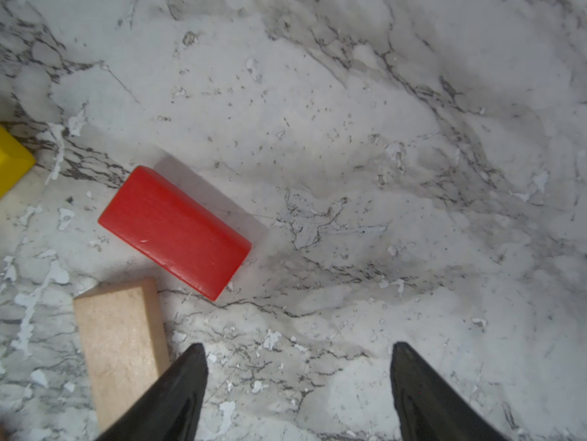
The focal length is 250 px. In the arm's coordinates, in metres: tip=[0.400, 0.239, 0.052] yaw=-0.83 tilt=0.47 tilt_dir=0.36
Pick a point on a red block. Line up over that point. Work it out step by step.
Red block: pixel (152, 215)
Where the gripper would land: (280, 315)
Offset right in the image: about -0.058 m
Offset up in the image: about 0.052 m
Image right, in the arm's axes = (cos(yaw), sin(yaw)) = (cos(-0.83), sin(-0.83)) = (0.675, -0.738)
Image up, in the arm's axes = (-sin(yaw), cos(yaw)) = (0.738, 0.675)
Move = offset right * image right + offset up * image up = -0.058 * (0.675, -0.738) + 0.052 * (0.738, 0.675) = (-0.001, 0.078) m
Target = tip + move = (0.400, 0.239) + (-0.001, 0.078) = (0.399, 0.317) m
Distance to move = sqrt((-0.001)^2 + 0.078^2) = 0.078 m
Already lined up (within 0.02 m)? 0.078 >= 0.02, so no
